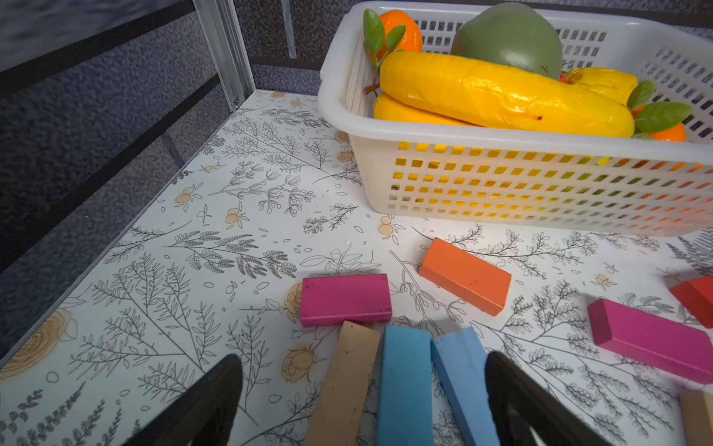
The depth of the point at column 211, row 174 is 26.0 centimeters.
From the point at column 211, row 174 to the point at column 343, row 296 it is 19.4 centimeters.
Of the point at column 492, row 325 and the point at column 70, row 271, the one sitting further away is the point at column 70, row 271.
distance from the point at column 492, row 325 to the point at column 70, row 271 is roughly 36.5 centimeters
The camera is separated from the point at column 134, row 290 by 18.2 centimeters.
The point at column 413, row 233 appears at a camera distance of 22.0 centimeters.
